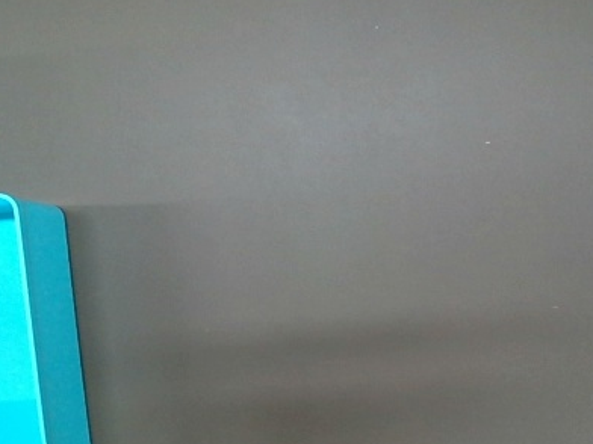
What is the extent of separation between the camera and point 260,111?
56.5cm

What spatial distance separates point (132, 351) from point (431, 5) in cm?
44.0

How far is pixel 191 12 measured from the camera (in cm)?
56.6

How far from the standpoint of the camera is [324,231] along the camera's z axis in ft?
1.853

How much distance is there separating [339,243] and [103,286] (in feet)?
0.771

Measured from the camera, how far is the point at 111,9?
22.48 inches

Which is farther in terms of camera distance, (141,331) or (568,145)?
(141,331)

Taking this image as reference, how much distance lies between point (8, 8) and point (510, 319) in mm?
565

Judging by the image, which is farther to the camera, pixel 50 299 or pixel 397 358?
pixel 397 358

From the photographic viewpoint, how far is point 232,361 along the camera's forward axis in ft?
1.890

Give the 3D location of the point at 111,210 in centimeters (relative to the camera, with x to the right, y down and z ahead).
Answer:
(-17.9, -1.0, 57.9)

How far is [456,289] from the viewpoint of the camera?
0.558 metres

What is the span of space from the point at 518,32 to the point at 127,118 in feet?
1.236

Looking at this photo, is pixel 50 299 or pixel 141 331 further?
pixel 141 331

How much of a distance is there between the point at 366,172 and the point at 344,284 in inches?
4.32

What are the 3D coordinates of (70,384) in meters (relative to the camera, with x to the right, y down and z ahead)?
(-0.212, 0.153, 0.552)

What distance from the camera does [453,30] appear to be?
549 mm

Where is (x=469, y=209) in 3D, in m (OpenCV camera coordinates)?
(0.166, -0.012, 0.554)

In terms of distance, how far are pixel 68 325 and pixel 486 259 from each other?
40.4 cm

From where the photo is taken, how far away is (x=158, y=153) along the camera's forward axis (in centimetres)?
57.3

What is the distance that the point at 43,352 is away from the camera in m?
0.498
